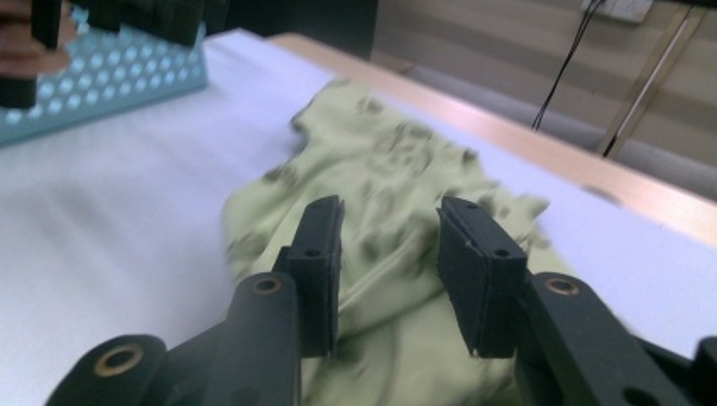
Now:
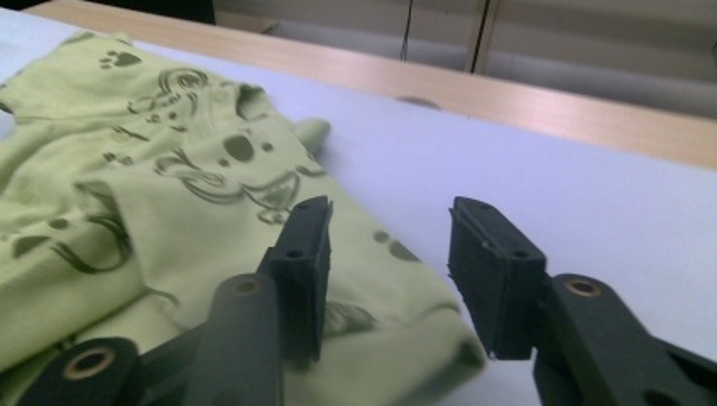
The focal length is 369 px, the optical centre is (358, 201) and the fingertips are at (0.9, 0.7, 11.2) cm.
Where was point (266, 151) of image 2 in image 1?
[501, 215]
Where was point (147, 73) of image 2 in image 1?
[388, 121]
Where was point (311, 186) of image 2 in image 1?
[538, 254]
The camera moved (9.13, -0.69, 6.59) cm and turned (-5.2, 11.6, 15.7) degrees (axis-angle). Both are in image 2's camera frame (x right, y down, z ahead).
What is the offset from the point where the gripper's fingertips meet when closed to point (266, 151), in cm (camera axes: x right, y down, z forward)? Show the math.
Same point in image 1: (501, 215)
Lens distortion: small
With the camera's turn undone = (501, 215) rotated by (5.2, -11.6, -15.7) degrees = (416, 154)
Shift in x = 416 − 266 = 150 px
Pixels from centre = 416 − 358 = 58 px
Depth = (focal length × move right − pixels from centre × move ahead) / shift = (369 × 9.13 − 58 × 6.59) / 150 = (3368.97 − 382.22) / 150 = 2986.75 / 150 = 19.9 cm
Right of the camera = (x − centre x) × depth / focal length = (266 − 358) × 19.9 / 369 = -5.0 cm
Down from the camera = (y − centre y) × depth / focal length = (151 − 201) × 19.9 / 369 = -2.7 cm
Offset = (right, down, depth) − fingertips = (-5.0, -2.7, 19.9) − (0.9, 0.7, 11.2) = (-5.9, -3.4, 8.7) cm
Between the fingers? no
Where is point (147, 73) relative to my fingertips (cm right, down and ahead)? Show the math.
Same point in image 1: (388, 121)
Lens distortion: small
With the camera's turn undone = (388, 121) rotated by (5.2, -11.6, -15.7) degrees = (285, 89)
Shift in x = 285 − 147 = 138 px
Pixels from centre = 285 − 358 = -73 px
Depth = (focal length × move right − pixels from centre × move ahead) / shift = (369 × 9.13 − (-73) × 6.59) / 138 = (3368.97 − (-481.07)) / 138 = 3850.04 / 138 = 27.9 cm
Right of the camera ≈ -16.1 cm
Down from the camera ≈ -9.8 cm
Offset = (right, down, depth) − fingertips = (-16.1, -9.8, 27.9) − (0.9, 0.7, 11.2) = (-17.0, -10.5, 16.7) cm
Between the fingers? no
